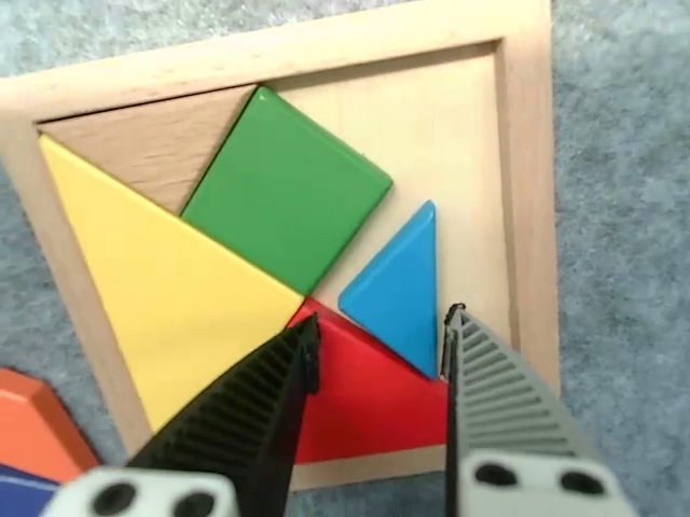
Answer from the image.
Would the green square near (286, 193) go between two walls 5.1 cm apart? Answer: yes
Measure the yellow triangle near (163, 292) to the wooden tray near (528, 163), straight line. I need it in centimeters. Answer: 9.1 cm
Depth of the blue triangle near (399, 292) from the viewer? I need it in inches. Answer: 4.5 in
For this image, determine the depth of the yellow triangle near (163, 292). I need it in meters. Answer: 0.118 m
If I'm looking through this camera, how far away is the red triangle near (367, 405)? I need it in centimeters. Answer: 13.1 cm
